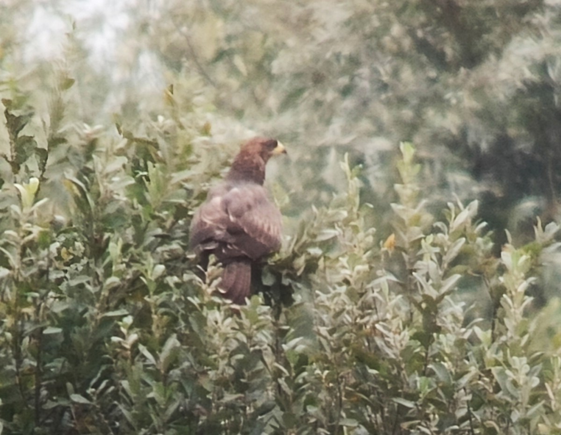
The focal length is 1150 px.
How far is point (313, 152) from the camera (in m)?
4.794
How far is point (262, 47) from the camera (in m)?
5.048
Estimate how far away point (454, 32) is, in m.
5.186
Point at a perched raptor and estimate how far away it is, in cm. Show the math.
Location: (239, 219)
Endpoints: (223, 295), (257, 137)
Size in pixels = sqrt((257 - 223)^2 + (295 - 137)^2) = 162 px
True size ≈ 49.0 cm
Distance from the camera = focal length * true size / size in pixels = 1150 * 49.0 / 162 = 347.8 cm
